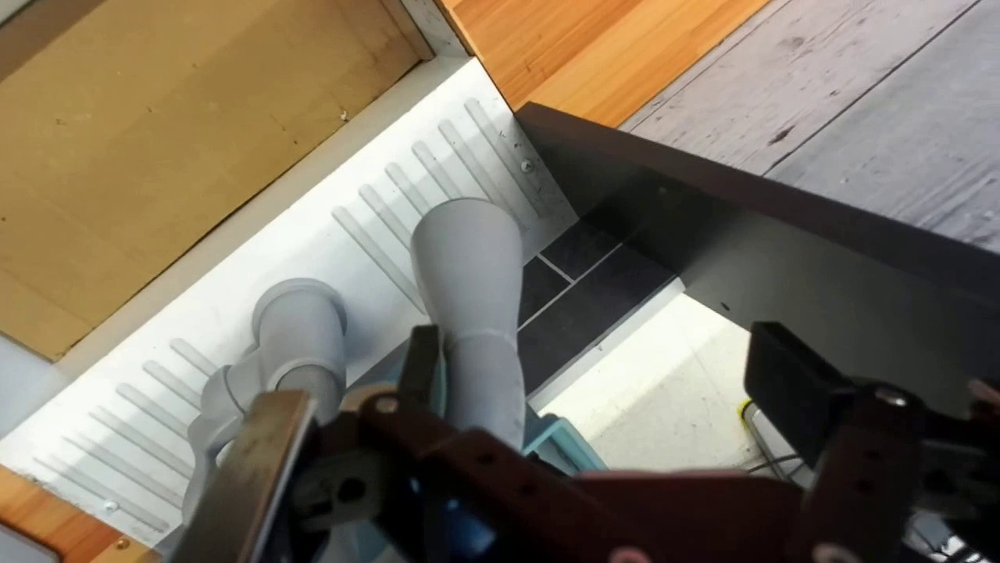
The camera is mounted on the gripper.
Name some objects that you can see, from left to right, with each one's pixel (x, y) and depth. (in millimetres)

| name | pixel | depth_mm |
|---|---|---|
| white grooved panel | [113, 445] | 321 |
| brown cardboard panel | [130, 130] | 352 |
| gray plastic pipe | [298, 324] | 286 |
| black panel | [599, 301] | 287 |
| black panel | [878, 297] | 144 |

